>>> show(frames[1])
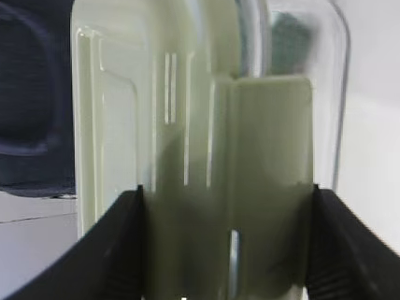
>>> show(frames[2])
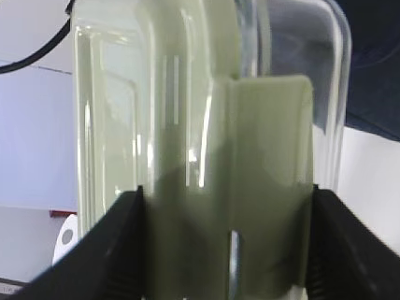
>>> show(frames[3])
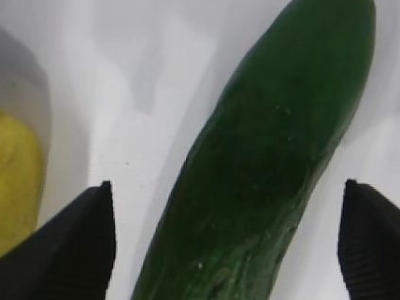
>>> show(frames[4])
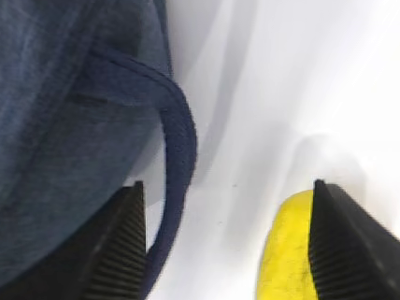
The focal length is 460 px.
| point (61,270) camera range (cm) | 8 |
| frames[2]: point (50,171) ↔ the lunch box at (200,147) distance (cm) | 142 |
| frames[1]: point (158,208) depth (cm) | 11 |
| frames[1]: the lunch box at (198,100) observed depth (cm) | 9 |
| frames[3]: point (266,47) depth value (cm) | 12 |
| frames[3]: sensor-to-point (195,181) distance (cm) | 12 |
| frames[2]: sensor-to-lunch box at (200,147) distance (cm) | 9 |
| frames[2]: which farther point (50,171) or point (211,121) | point (50,171) |
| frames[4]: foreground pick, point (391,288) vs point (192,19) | point (391,288) |
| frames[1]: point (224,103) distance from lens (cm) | 9 |
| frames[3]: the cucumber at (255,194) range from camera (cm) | 12 |
